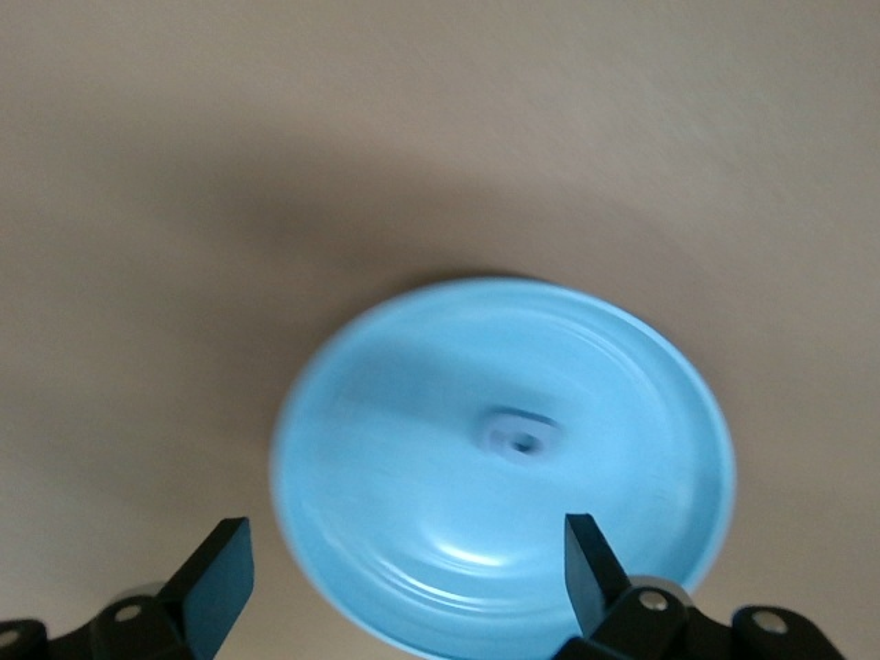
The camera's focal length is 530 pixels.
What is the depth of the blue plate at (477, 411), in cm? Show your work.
Actual size: about 19.6 cm
Edges: (299, 562), (693, 370)
Apparent size = sqrt((693 - 299)^2 + (562 - 370)^2) = 438 px
Distance from the camera = focal length * actual size / apparent size = 530 * 19.6 / 438 = 23.7 cm
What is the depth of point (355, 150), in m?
0.215
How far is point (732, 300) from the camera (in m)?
0.224
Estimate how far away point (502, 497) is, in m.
0.256
